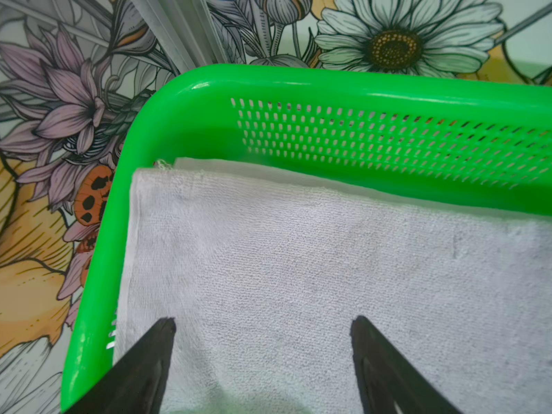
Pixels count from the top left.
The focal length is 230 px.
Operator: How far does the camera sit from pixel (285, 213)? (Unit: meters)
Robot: 0.183 meters, roughly.
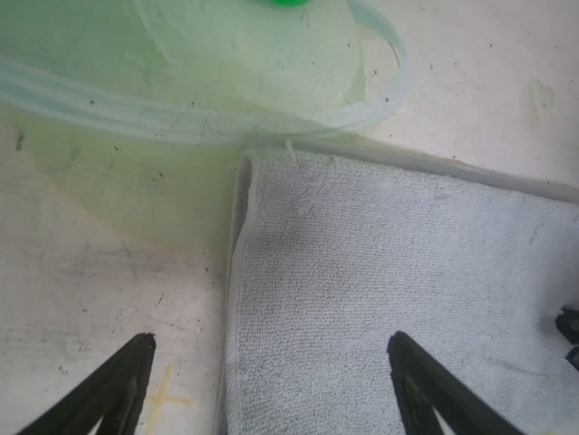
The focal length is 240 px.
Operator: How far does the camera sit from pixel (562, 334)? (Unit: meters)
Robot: 0.227 meters, roughly.
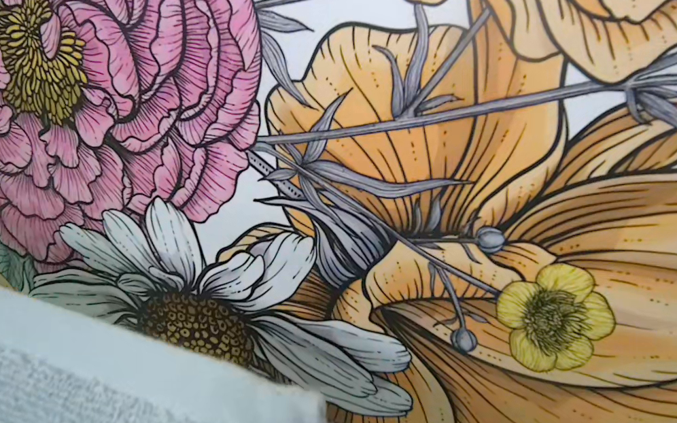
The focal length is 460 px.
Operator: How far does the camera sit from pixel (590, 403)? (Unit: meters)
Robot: 0.275 meters, roughly.
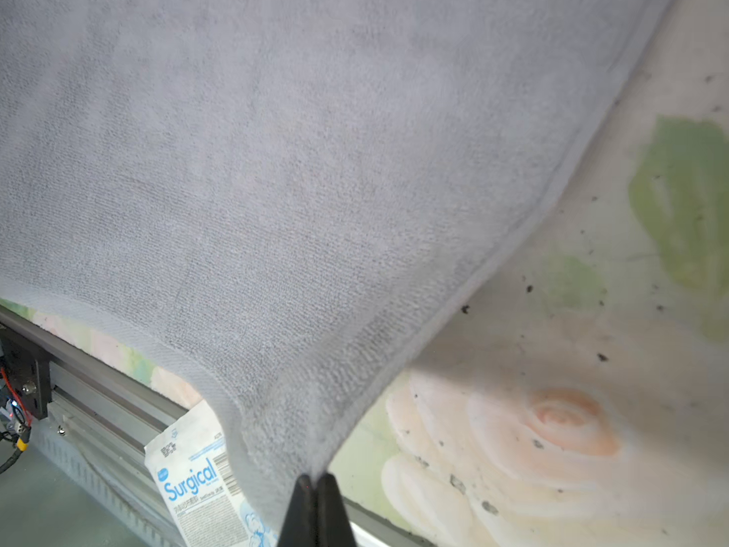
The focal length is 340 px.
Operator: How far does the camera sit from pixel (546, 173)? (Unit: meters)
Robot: 0.131 meters, roughly.
